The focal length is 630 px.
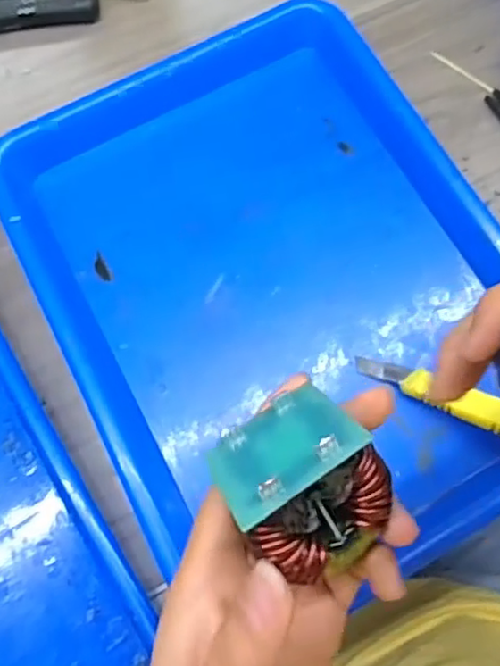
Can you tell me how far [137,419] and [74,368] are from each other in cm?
4.4

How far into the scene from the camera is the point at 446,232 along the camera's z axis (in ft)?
1.22

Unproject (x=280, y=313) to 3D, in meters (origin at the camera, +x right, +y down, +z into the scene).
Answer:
(0.020, -0.013, 0.382)

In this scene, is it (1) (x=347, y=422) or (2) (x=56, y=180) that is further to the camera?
(2) (x=56, y=180)

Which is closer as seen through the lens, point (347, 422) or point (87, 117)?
point (347, 422)

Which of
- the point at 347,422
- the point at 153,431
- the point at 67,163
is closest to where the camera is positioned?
the point at 347,422

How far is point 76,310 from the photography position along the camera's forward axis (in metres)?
0.37

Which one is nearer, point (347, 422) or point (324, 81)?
point (347, 422)

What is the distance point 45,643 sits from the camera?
34.2 centimetres

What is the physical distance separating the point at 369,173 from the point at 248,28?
126mm

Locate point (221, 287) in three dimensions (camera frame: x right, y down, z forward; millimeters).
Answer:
(-16, -29, 386)

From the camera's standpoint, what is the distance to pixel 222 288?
0.39 meters

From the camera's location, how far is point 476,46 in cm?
41.0

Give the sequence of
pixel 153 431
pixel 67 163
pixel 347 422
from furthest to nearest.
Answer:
pixel 67 163, pixel 153 431, pixel 347 422

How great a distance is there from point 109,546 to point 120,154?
233mm

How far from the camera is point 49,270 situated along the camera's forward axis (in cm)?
37.8

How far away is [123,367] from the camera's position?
1.227 ft

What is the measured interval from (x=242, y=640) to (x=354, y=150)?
31.1 centimetres

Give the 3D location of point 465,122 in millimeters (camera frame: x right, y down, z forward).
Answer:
(144, -141, 397)

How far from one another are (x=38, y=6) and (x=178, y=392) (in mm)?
290

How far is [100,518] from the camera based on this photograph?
0.33m

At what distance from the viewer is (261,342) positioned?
0.38 meters
